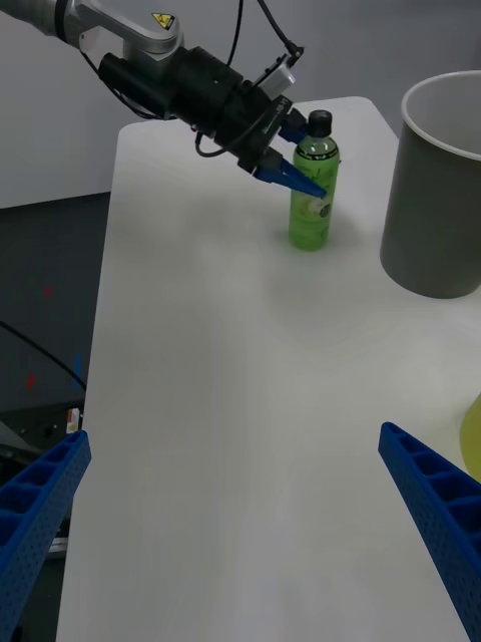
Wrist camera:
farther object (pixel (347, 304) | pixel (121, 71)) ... Pixel (347, 304)
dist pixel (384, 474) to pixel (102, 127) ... 173 centimetres
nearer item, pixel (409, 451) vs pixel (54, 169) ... Pixel (409, 451)
